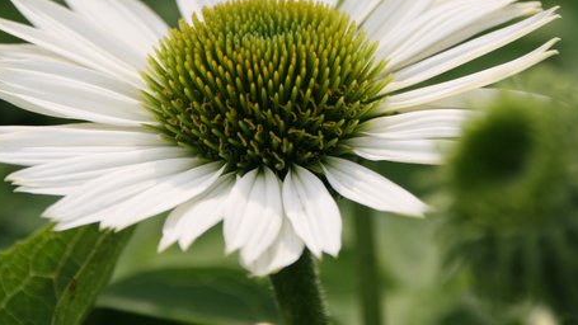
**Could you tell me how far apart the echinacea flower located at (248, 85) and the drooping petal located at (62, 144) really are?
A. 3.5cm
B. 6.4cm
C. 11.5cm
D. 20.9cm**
A.

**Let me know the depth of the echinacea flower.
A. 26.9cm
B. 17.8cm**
A.

